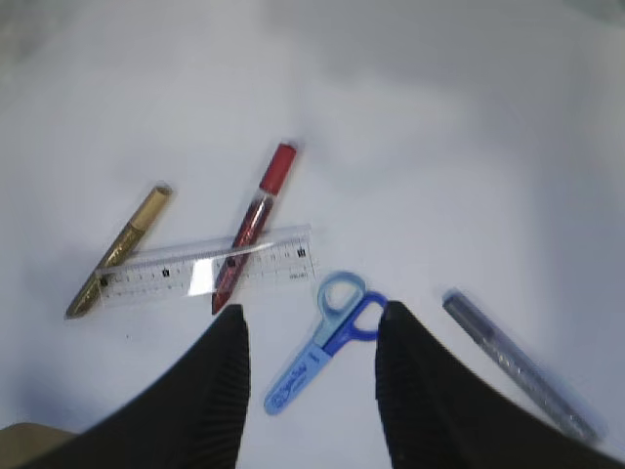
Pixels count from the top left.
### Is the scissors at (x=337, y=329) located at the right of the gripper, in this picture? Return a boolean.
true

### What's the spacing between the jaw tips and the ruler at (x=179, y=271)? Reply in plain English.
Something like 0.233 metres.

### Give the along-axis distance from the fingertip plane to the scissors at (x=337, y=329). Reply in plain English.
About 0.163 metres along the axis.

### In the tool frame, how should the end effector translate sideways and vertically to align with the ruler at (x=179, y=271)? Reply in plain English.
The alignment correction needed for the ruler at (x=179, y=271) in the gripper's own frame is 0.087 metres left and 0.100 metres down.

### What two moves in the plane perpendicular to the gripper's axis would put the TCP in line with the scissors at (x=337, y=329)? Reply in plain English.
Move the gripper 0.022 metres right and 0.131 metres down.

